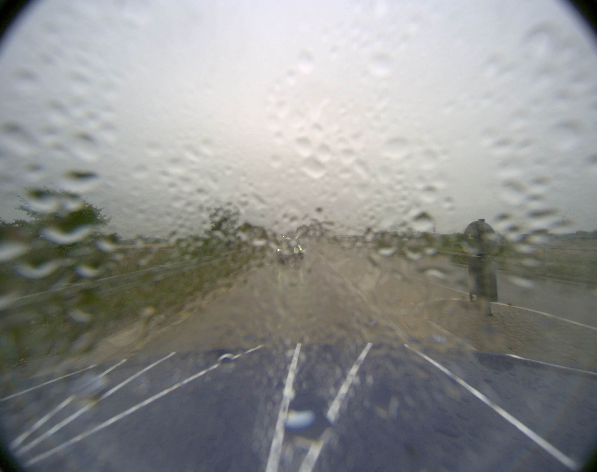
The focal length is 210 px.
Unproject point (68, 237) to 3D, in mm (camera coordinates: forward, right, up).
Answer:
(7346, -8107, 37)

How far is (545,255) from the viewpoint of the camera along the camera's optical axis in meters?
11.4

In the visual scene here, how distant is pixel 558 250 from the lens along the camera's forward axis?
38.0ft

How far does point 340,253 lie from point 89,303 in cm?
1597

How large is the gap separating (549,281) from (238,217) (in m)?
22.4

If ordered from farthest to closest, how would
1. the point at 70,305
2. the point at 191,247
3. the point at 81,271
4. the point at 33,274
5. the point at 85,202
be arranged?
the point at 191,247, the point at 85,202, the point at 81,271, the point at 33,274, the point at 70,305

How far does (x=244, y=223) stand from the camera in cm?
2272

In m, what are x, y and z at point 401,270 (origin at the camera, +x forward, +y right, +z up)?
(9.60, 4.65, -1.46)

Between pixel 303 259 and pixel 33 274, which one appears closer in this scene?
pixel 33 274

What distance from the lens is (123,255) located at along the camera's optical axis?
26.1ft

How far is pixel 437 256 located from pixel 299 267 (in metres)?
8.89

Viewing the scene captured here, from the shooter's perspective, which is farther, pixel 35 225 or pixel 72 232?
pixel 72 232

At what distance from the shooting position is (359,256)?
51.6ft

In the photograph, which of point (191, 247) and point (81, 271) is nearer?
point (81, 271)

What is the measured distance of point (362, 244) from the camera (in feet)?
84.8

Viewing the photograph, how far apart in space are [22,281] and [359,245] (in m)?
24.3

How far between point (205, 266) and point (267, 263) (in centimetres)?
611

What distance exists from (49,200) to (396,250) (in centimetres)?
1985

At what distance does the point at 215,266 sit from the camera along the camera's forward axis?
8.01m

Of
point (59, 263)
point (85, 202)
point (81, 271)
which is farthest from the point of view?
point (85, 202)

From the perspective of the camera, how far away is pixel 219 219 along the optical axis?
2157 cm

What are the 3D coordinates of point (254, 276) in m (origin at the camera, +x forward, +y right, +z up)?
(9.06, -1.94, -1.64)

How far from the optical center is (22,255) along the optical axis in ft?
22.8
